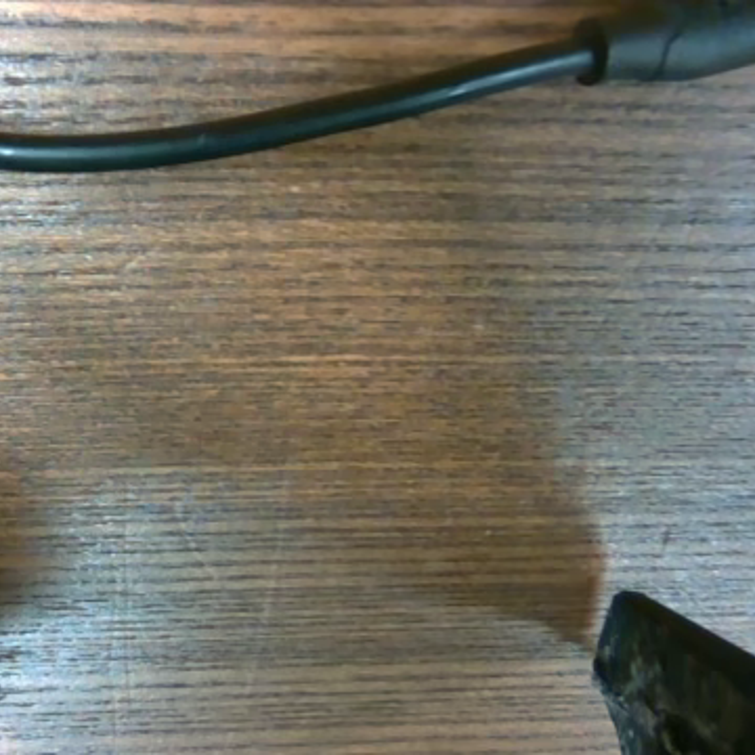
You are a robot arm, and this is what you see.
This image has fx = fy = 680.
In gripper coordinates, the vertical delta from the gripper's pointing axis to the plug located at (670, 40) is 7.3 centimetres up.
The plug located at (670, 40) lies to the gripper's right.
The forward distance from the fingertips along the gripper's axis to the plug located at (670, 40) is 0.6 centimetres.
